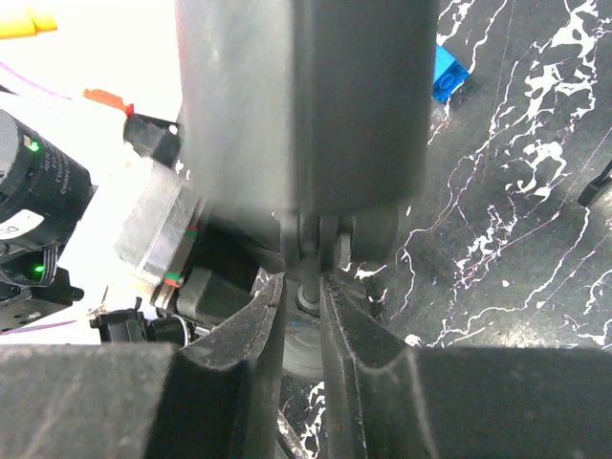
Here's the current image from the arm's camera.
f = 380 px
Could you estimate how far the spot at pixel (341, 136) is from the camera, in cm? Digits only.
8.8
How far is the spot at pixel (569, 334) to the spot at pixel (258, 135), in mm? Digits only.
278
